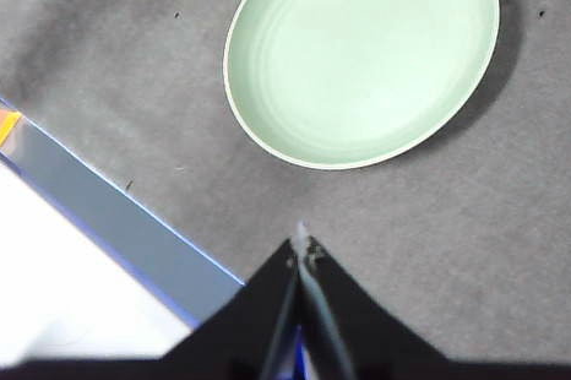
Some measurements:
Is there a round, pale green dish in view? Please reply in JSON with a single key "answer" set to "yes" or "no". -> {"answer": "yes"}
fingertips to the plate at pixel (365, 37), forward component along the gripper's axis only? Answer in meters. Return JSON. -> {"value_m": 0.284}
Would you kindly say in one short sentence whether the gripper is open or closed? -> The gripper is closed.
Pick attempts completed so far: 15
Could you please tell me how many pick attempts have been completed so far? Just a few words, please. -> 15 pick attempts
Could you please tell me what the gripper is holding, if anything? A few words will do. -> Nothing
Move the end effector until it points at the plate at pixel (365, 37) — how far in each direction, sideways and vertical? Answer in meters. Return JSON. Positive means right and down. -> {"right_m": 0.047, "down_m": -0.001}
